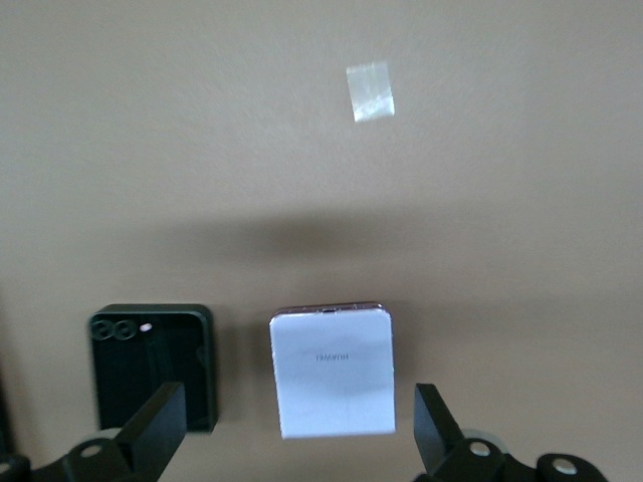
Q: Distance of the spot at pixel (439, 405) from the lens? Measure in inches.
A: ~5.1 inches
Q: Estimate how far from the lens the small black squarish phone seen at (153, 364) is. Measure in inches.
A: ~9.5 inches
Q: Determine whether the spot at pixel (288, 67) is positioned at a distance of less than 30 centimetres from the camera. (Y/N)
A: Y
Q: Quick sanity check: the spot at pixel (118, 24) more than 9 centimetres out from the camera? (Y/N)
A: Y
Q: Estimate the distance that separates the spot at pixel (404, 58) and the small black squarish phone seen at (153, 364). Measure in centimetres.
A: ~23.9 centimetres
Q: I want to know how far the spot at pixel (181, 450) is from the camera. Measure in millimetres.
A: ~271 millimetres
